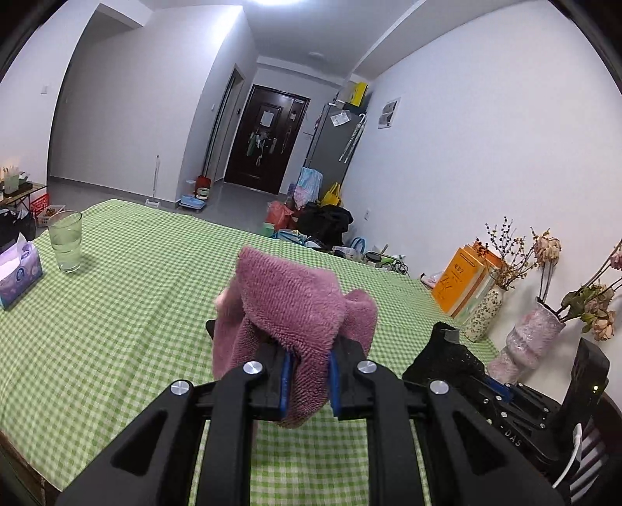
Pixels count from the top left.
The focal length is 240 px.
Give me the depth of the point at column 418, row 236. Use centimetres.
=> 126.3
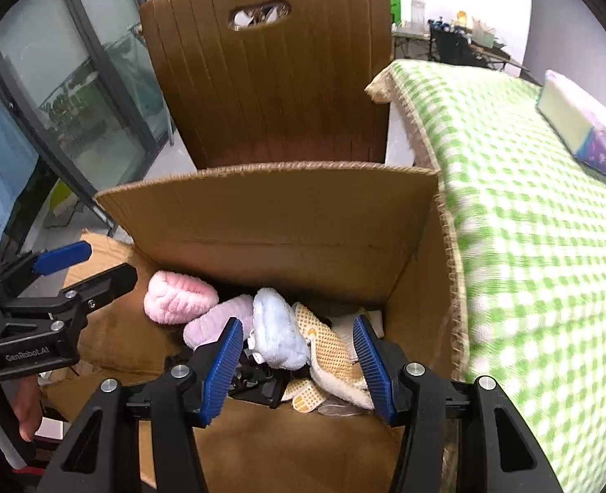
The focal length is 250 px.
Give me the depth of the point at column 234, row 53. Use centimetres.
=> 29.8
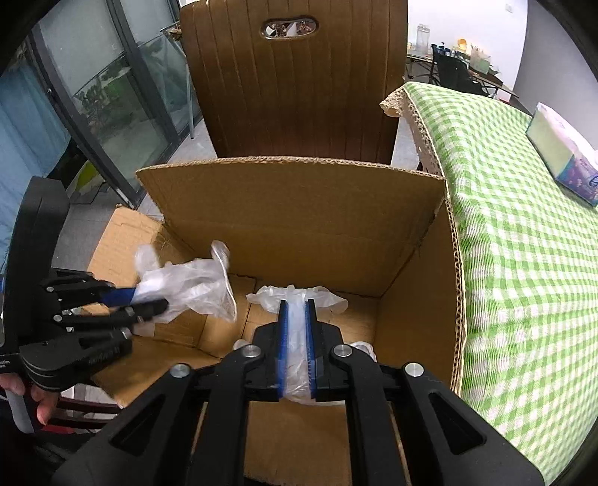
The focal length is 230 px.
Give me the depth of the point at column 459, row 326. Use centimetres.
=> 9.4
